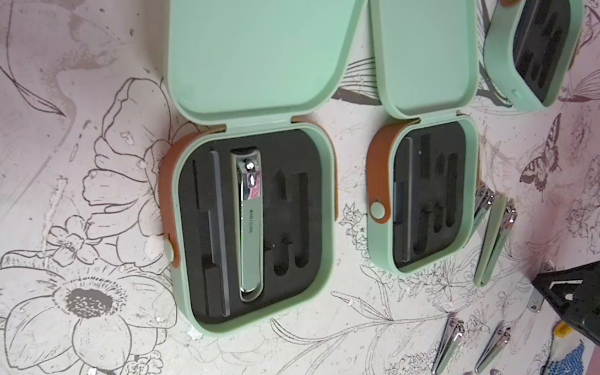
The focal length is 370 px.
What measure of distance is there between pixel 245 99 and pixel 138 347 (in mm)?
140

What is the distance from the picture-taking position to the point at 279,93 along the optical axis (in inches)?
8.06

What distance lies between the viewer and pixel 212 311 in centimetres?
20.3

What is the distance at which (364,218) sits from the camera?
0.292m

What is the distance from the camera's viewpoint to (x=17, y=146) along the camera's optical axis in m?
0.146

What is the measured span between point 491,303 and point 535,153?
0.155 m

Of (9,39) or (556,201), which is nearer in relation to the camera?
(9,39)

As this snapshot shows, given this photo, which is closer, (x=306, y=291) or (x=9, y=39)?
(x=9, y=39)

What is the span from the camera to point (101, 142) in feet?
0.551

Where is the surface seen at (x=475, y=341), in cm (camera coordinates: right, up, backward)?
(18.2, -15.6, -42.6)

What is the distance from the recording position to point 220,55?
6.78 inches

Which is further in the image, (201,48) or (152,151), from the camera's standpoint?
(152,151)

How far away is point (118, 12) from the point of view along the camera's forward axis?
0.169 m

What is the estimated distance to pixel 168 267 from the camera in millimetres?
196

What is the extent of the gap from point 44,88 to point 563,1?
446 mm

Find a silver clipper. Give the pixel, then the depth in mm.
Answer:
(251,228), 211 mm

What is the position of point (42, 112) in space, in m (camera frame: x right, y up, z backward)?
(-0.115, 0.032, -0.151)

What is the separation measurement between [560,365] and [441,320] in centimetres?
30.3
